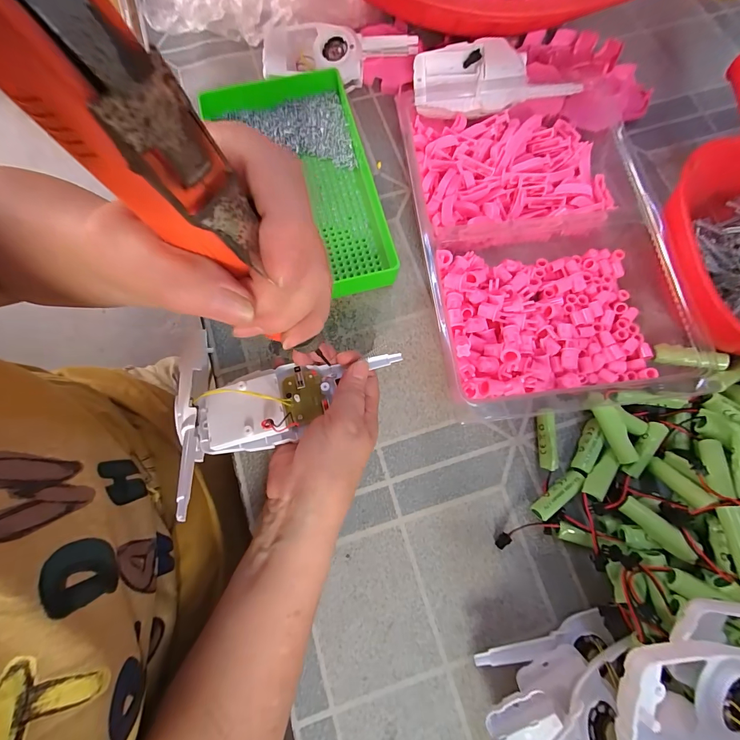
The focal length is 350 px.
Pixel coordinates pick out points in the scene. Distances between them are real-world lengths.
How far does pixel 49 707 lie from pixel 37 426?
132 millimetres

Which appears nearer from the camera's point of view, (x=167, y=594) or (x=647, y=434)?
(x=167, y=594)

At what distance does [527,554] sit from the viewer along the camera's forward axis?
0.282 metres

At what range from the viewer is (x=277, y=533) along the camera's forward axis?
0.769 ft

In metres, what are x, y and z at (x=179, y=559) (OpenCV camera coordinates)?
(-0.153, 0.152, 0.278)

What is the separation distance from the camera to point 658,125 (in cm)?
39.6

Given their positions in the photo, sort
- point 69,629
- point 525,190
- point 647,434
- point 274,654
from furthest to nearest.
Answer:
1. point 525,190
2. point 647,434
3. point 274,654
4. point 69,629

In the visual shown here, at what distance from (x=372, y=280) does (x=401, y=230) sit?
84mm

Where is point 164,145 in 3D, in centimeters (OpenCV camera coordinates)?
(-5.0, -5.4, 8.4)

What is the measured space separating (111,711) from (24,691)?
41 millimetres

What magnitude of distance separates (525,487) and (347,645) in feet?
0.619

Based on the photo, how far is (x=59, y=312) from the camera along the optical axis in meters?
1.076

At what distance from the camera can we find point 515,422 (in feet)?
1.014

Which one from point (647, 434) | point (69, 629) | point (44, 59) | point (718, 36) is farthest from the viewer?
point (718, 36)

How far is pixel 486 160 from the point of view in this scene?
339mm

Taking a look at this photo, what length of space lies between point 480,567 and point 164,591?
24.2 centimetres

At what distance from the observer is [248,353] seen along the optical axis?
0.324m

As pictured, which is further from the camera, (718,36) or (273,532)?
(718,36)

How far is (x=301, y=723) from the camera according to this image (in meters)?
0.251

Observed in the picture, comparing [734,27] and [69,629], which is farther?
[734,27]

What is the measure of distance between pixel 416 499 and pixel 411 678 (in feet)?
0.415

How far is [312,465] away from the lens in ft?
0.764

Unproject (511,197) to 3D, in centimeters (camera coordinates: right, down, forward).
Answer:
(13.9, -16.9, 34.0)
